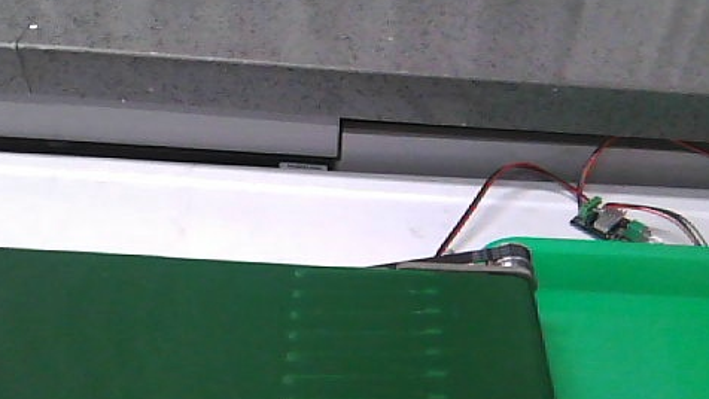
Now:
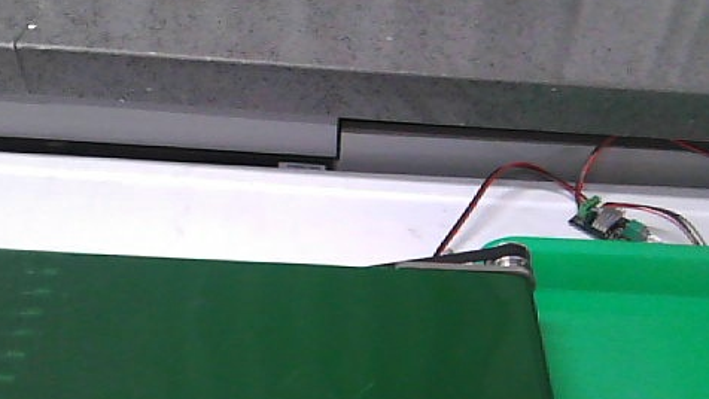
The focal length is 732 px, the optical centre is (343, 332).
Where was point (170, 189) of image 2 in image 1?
[171, 189]
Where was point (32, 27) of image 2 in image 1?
[33, 27]
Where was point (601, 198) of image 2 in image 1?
[602, 199]
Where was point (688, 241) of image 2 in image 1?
[689, 242]
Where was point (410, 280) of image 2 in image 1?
[411, 281]
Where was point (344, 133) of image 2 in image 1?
[345, 133]
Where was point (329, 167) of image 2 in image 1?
[330, 167]
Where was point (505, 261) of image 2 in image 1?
[507, 261]
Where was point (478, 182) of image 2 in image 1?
[479, 182]
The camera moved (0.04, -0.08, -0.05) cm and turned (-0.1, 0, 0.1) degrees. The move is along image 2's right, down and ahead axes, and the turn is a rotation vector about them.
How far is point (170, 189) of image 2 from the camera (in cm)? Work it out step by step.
In image 1: (171, 189)
Lens distortion: small
Corrected for the turn = (171, 189) rotated by (0.1, 0, -0.1) degrees = (171, 188)
Parallax in x = 171 - 170 = 1 px, too small to triangulate
Estimated depth ~ 55.7 cm
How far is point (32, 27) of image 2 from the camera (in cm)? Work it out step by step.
In image 1: (33, 27)
Lens distortion: small
Corrected for the turn = (33, 27) rotated by (0.1, 0, -0.1) degrees = (32, 26)
Parallax in y = 26 - 27 = -1 px, too small to triangulate
Estimated depth ~ 52.4 cm
